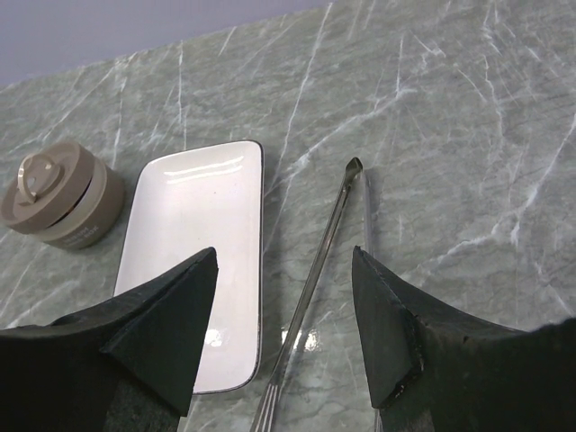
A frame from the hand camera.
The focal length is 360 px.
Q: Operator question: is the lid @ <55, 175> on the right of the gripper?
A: nope
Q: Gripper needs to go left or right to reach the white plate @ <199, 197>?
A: left
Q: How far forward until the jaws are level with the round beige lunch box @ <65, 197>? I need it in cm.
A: approximately 17.0 cm
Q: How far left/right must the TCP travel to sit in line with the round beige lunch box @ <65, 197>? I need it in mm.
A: 241 mm to the left
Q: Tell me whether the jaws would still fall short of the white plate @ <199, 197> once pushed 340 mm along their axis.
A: nope
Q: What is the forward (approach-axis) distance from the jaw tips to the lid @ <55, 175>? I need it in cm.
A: approximately 19.2 cm
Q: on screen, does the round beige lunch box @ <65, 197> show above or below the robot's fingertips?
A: above
